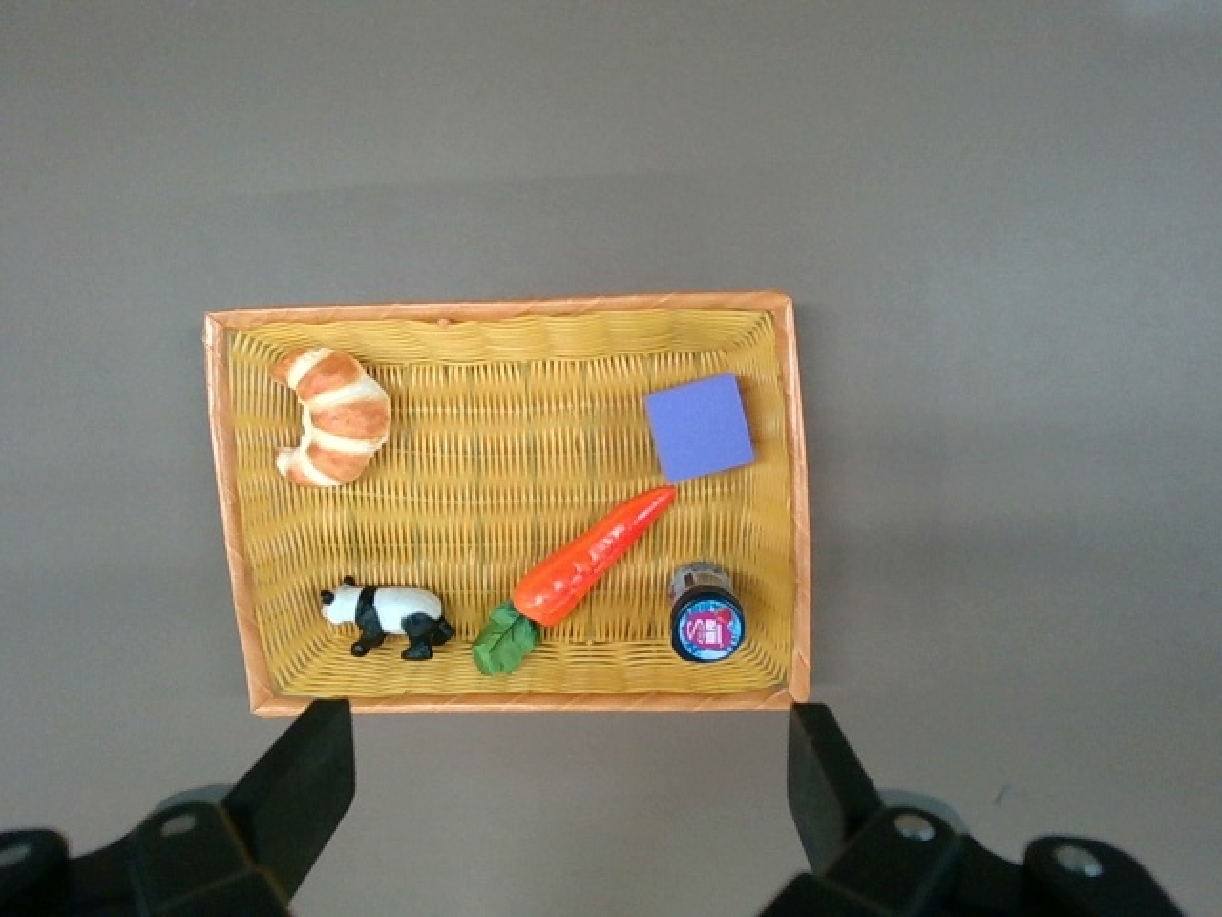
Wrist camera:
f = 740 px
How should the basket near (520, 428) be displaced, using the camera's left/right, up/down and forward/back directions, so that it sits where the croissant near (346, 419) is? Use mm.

left by 114, then up by 4, then back by 47

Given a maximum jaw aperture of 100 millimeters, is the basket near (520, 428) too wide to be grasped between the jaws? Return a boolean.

True

